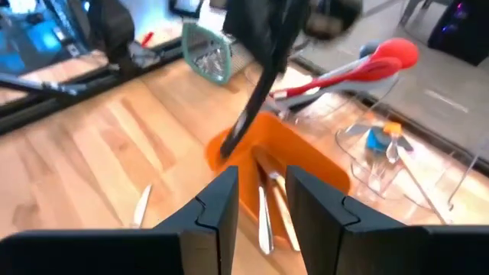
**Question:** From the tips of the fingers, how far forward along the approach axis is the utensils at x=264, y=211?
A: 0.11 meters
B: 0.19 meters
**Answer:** B

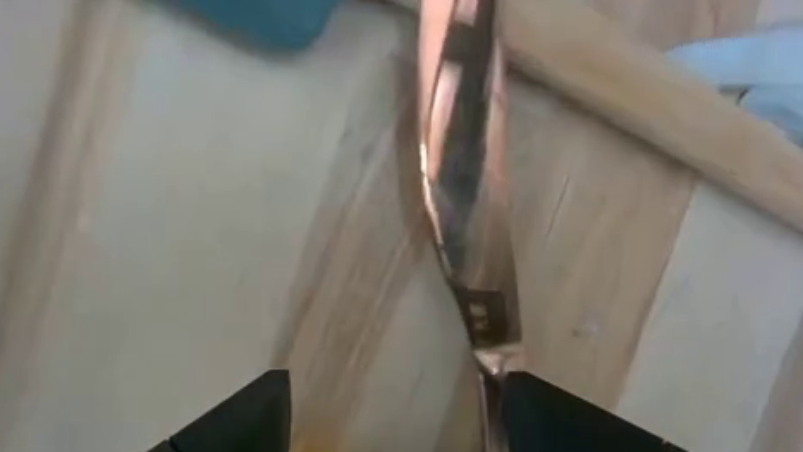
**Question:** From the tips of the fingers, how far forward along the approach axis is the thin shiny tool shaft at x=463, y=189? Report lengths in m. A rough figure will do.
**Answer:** 0.03 meters

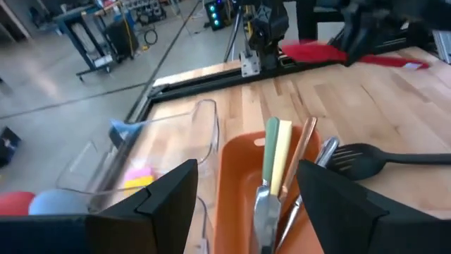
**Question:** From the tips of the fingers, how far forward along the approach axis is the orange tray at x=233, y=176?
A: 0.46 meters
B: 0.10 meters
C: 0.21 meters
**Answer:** C

